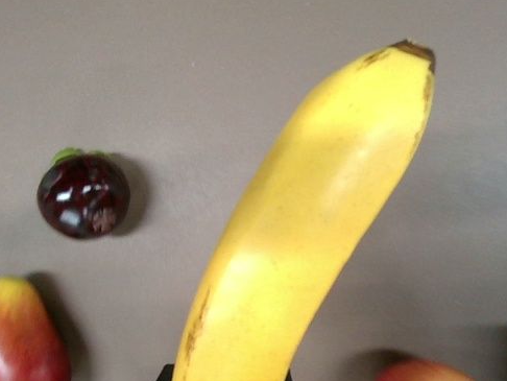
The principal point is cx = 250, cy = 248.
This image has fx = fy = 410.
The camera defines the axes x right, y down, z forward. What's the position of the banana relative to it in inches? [0.5, 0.1, 4.1]
in camera coordinates (x right, y down, z forward), what is the position of the red-yellow mango? use inches. [-6.5, 2.8, 11.0]
so where's the dark plum relative to the camera? x, y, z please, in inches, axes x right, y down, z forward. [-4.3, -1.4, 10.3]
